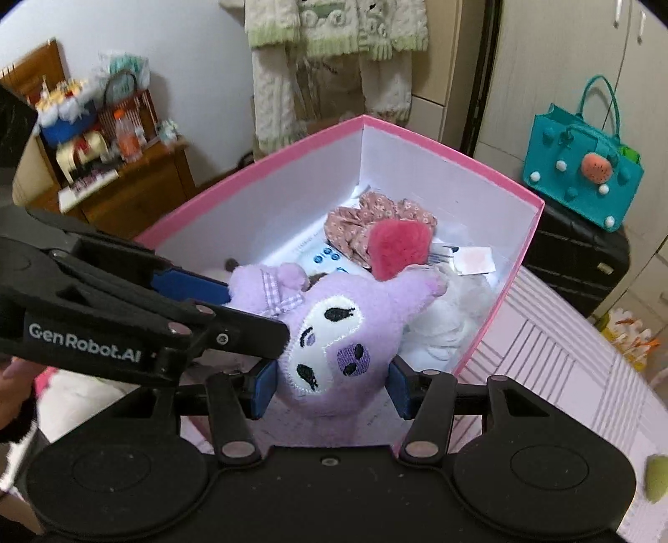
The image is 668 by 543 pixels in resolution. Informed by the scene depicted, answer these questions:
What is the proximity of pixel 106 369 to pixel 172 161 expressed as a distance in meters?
0.955

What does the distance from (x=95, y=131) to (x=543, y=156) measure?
1.268 m

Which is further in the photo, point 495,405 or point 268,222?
point 268,222

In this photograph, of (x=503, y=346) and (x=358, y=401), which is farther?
(x=503, y=346)

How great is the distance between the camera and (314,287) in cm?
15.6

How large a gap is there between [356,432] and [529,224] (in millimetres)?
216

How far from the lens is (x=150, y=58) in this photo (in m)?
0.765

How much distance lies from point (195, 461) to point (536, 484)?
0.068 m

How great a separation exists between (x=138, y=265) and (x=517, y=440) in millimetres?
171

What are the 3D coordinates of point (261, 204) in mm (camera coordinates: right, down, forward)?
(-58, -71, 255)

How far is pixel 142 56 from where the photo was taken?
2.410ft

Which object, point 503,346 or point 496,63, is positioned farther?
point 496,63

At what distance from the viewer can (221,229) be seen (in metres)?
0.236

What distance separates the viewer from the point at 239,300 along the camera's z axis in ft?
0.508

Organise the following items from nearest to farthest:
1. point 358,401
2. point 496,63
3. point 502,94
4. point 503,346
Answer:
point 358,401 < point 503,346 < point 496,63 < point 502,94

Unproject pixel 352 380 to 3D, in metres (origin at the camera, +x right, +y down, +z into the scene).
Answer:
(0.011, 0.042, 0.138)

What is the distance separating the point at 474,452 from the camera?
53 millimetres

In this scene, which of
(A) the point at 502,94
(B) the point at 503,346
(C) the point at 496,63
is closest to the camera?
(B) the point at 503,346

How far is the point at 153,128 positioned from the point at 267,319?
1008 millimetres

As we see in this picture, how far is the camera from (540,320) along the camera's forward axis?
0.860 ft

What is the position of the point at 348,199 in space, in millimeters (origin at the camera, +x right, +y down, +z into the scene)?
(22, -103, 350)

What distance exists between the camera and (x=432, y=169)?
0.880 feet

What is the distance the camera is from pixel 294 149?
0.245 metres
